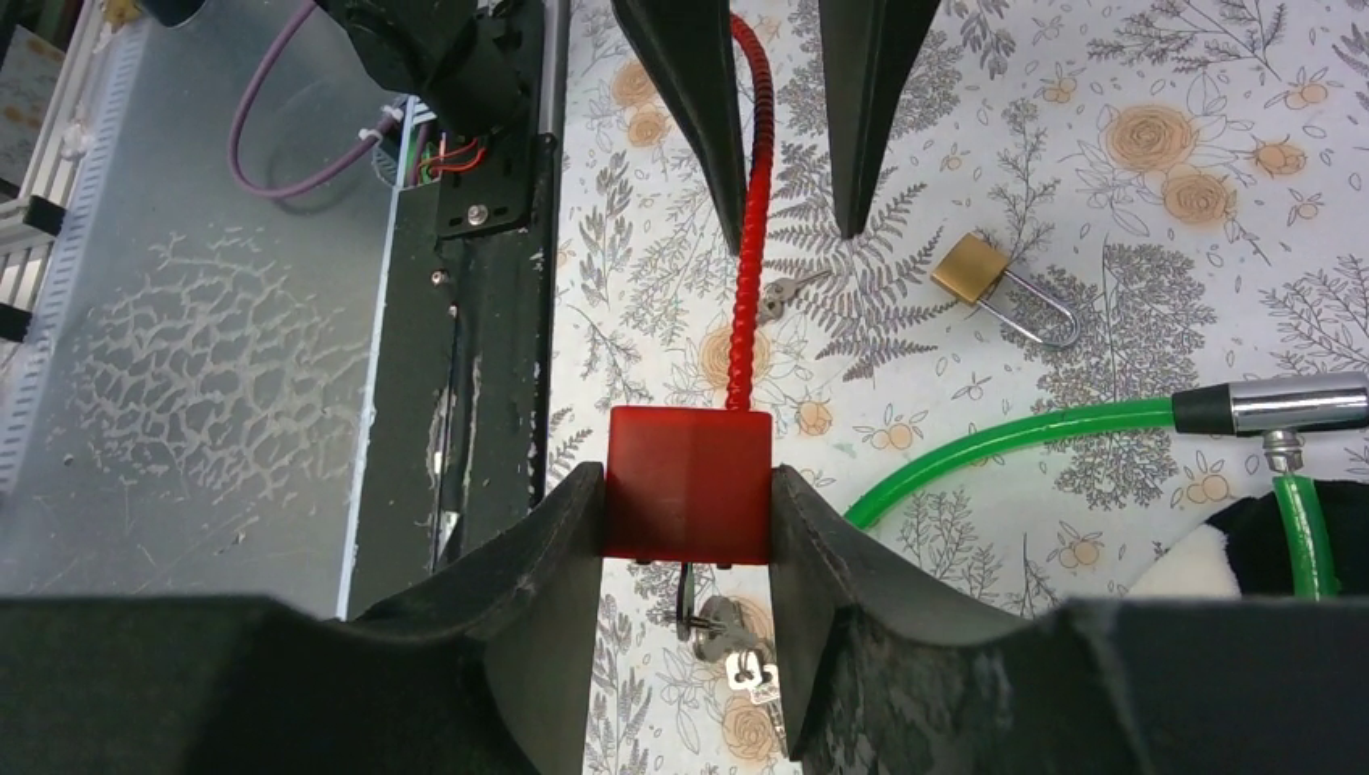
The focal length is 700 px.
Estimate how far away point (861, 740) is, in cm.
6.8
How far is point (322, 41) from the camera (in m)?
0.593
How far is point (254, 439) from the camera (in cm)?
47.5
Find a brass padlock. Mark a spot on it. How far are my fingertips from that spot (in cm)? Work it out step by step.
Where the fingertips would meet: pixel (687, 481), depth: about 14.9 cm
Brass padlock: pixel (972, 270), depth: about 34.8 cm
Forward = object depth - fingertip depth = 34.8 - 14.9 = 19.9 cm
Right of the fingertips: about 14.2 cm
Down from the fingertips: about -8.1 cm
Total distance = sqrt(forward^2 + right^2 + down^2) = sqrt(19.9^2 + 14.2^2 + (-8.1)^2) = 25.8 cm
